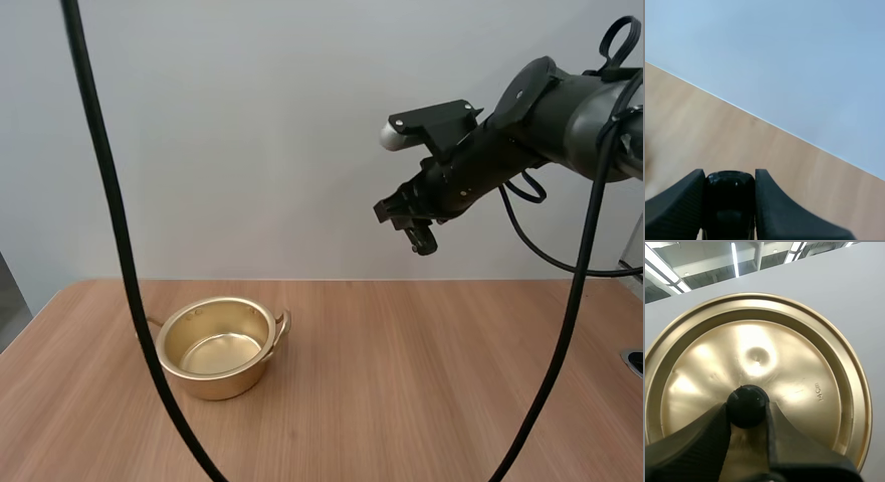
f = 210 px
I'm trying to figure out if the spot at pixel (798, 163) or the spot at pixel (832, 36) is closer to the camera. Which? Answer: The spot at pixel (832, 36)
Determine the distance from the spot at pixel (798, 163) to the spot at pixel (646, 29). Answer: 32.3 centimeters
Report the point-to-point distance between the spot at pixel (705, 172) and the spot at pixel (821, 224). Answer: 29.6 centimeters
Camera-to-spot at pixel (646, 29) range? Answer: 31.2 centimeters
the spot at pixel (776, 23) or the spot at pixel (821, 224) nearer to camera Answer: The spot at pixel (821, 224)
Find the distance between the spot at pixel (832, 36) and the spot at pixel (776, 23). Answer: 5.5 centimeters
